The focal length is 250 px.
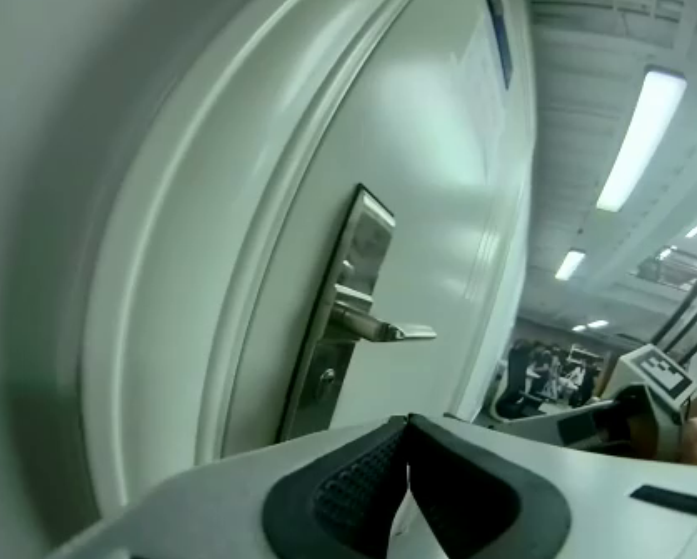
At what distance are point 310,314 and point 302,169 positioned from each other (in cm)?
12.7

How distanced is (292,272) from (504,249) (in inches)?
38.00

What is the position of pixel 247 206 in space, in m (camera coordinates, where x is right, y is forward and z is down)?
(-0.066, 0.160, -0.047)

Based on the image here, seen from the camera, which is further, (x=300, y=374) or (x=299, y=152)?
(x=300, y=374)

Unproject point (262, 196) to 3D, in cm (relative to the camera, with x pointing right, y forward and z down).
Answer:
(-5.9, 16.8, -5.6)

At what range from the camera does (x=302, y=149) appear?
183mm

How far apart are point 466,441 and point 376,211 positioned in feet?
0.752

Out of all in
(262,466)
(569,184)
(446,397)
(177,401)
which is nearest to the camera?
(262,466)

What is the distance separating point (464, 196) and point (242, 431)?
51.8cm

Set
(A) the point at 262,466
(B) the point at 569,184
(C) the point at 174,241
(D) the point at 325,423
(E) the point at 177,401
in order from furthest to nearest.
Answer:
(B) the point at 569,184 → (D) the point at 325,423 → (E) the point at 177,401 → (C) the point at 174,241 → (A) the point at 262,466

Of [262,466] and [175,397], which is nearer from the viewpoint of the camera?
[262,466]

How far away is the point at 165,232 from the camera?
0.116 meters

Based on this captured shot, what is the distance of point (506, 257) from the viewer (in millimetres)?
908

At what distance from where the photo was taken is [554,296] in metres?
3.213

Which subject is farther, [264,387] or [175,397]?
[264,387]

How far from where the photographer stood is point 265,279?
0.195m

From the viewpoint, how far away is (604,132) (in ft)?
3.326

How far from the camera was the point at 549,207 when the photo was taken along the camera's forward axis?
6.418ft

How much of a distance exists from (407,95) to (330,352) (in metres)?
0.304

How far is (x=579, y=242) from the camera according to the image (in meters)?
2.097

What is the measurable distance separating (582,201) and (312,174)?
2.612 metres

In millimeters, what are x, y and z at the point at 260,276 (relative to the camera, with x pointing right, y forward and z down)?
(-65, 188, -3)

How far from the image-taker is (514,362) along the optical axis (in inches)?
75.97
